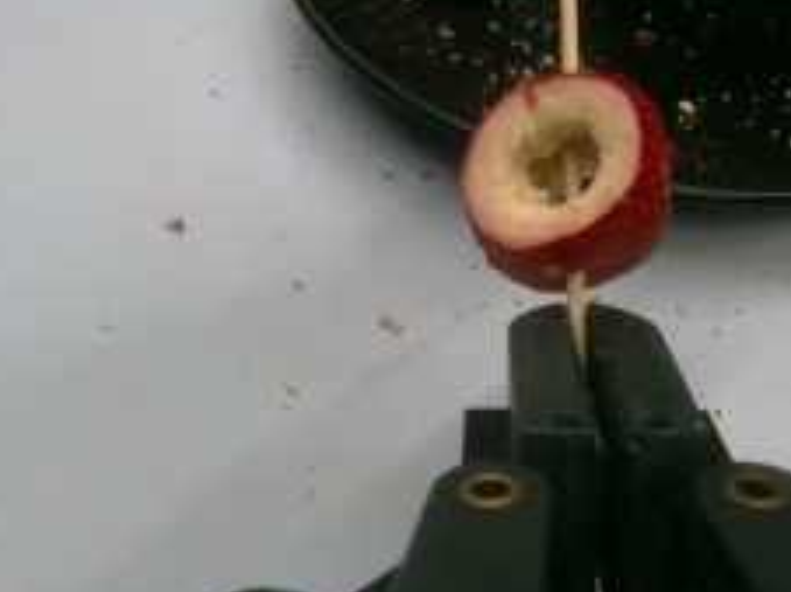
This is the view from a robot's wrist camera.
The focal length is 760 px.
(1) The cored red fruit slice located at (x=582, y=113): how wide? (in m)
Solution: 0.025 m
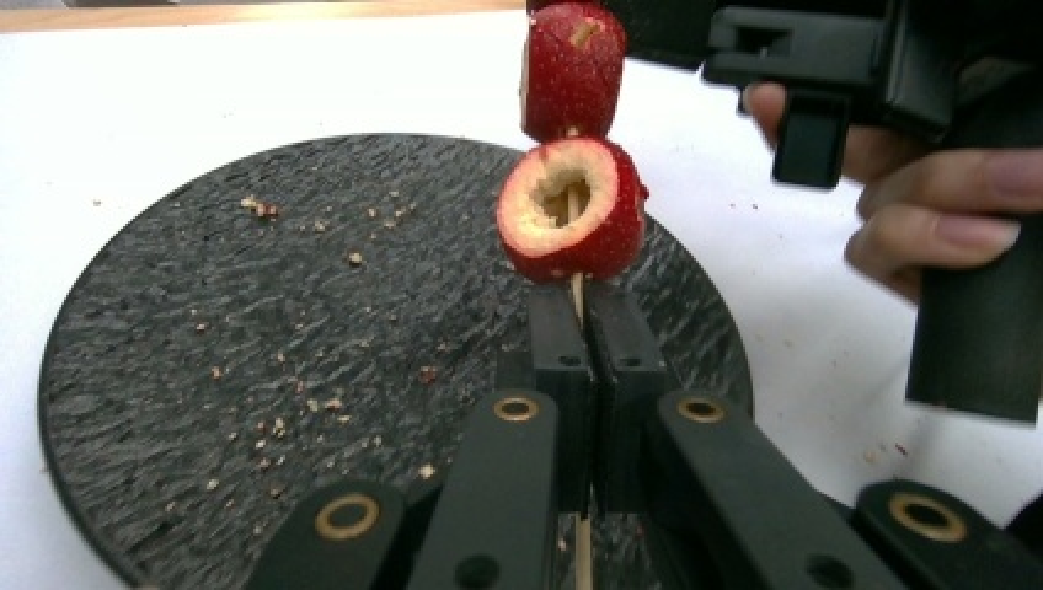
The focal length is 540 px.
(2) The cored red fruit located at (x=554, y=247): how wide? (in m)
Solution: 0.027 m
